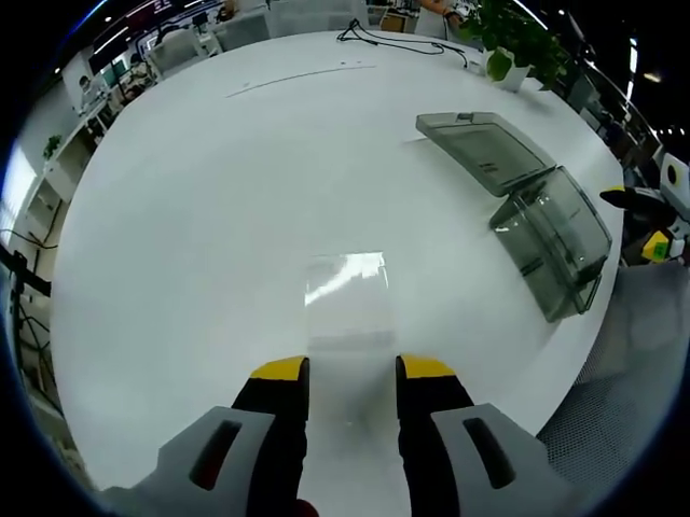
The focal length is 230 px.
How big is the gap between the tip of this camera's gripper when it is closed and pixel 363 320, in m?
0.030

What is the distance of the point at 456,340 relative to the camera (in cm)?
13.4

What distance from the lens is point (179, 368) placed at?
0.370ft

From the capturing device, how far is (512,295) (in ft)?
0.488

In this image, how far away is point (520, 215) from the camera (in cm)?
18.4

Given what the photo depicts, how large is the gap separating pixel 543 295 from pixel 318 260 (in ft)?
0.656

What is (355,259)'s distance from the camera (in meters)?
0.156

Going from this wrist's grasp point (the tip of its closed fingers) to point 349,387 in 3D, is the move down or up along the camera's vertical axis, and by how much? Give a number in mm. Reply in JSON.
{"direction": "down", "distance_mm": 20}

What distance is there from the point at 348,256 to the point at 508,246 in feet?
0.466

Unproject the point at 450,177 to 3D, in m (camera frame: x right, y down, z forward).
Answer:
(0.097, -0.078, 0.198)

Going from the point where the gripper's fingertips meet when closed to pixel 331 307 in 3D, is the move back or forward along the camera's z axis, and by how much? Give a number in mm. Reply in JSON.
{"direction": "forward", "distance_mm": 26}

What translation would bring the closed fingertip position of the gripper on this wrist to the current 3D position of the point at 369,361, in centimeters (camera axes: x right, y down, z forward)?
(0.8, 0.5, 1.2)

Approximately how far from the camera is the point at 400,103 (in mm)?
260

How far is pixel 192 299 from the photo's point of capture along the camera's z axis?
136 millimetres

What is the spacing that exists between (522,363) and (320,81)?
44.4 centimetres

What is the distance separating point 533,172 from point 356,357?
0.241 meters

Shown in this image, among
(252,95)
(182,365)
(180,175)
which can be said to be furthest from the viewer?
(252,95)

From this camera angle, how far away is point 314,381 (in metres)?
0.120

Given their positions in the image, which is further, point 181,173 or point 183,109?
point 183,109

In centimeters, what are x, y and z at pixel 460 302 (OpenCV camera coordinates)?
(7.8, 3.2, 14.6)

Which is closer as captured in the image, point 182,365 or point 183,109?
point 182,365

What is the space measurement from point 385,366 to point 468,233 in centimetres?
12.4

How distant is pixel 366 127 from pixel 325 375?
0.791 feet

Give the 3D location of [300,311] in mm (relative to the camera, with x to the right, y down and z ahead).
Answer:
(-32, 35, 139)

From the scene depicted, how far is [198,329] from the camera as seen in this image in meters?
0.127

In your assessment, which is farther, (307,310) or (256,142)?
(256,142)

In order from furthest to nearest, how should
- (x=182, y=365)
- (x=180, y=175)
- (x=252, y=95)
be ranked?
(x=252, y=95) → (x=180, y=175) → (x=182, y=365)
